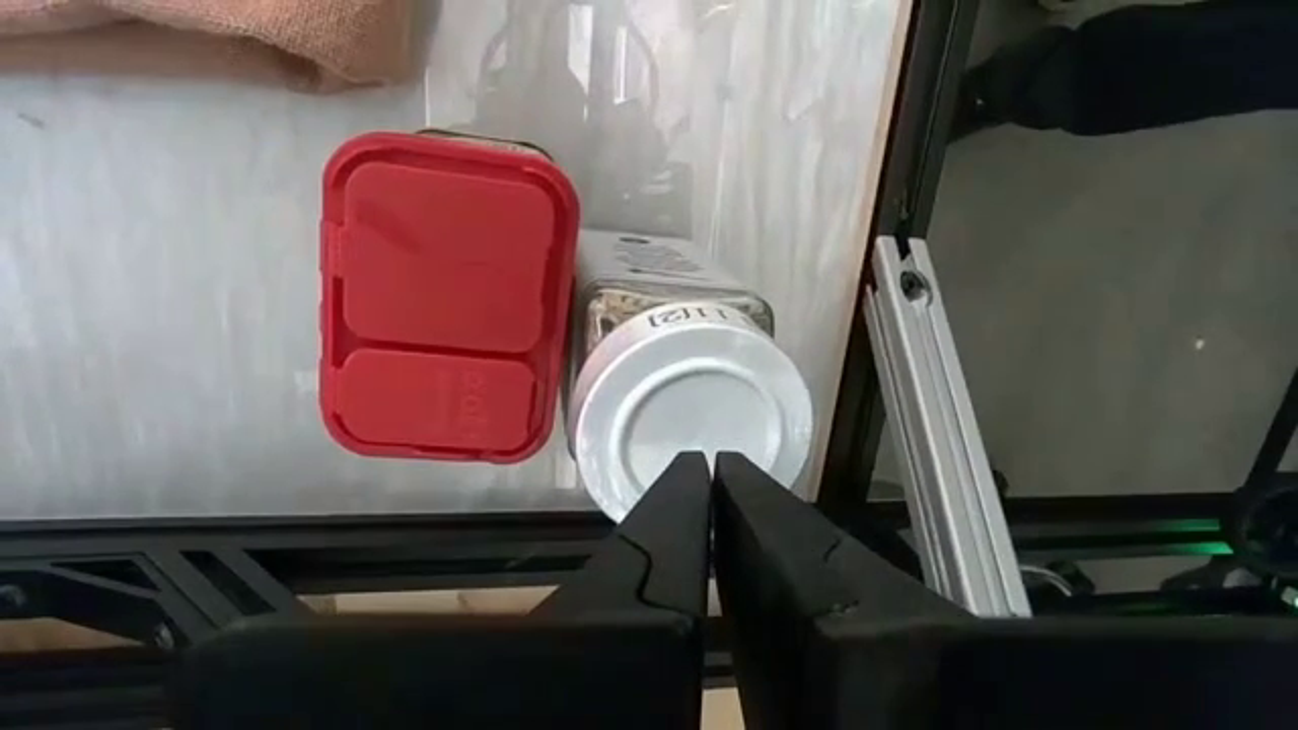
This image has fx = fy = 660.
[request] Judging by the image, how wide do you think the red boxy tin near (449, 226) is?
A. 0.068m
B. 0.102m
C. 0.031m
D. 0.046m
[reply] D. 0.046m
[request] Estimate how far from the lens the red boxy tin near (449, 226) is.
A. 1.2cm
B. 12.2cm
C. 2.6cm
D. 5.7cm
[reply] B. 12.2cm
